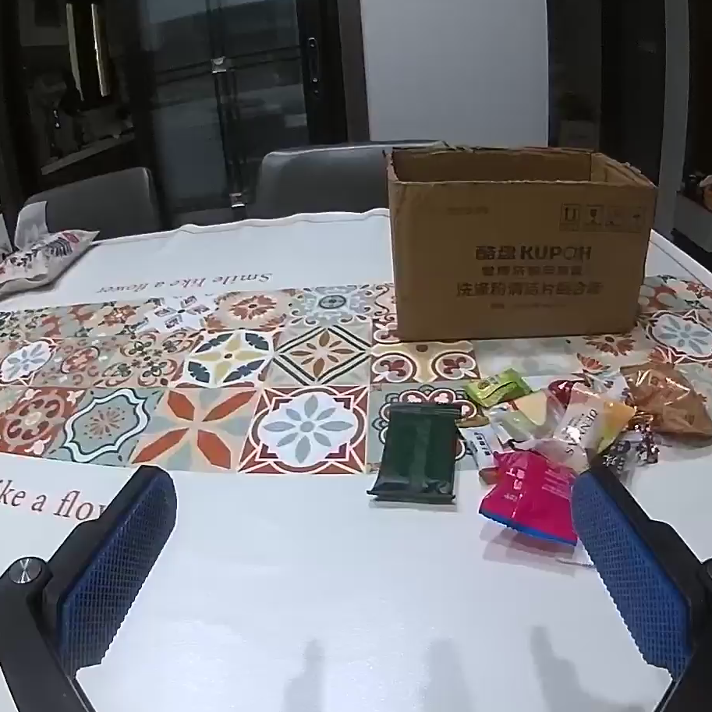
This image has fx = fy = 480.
> To move the cardboard box at (506, 241) farther from the frame's centre, would a left or right pan of the camera help?
left
> Would shoving the cardboard box at (506, 241) leftward bring it closer to the middle of the picture?
yes
> Would the cardboard box at (506, 241) overhang the gripper less than the dark green snack packet at (419, 452) does?
no
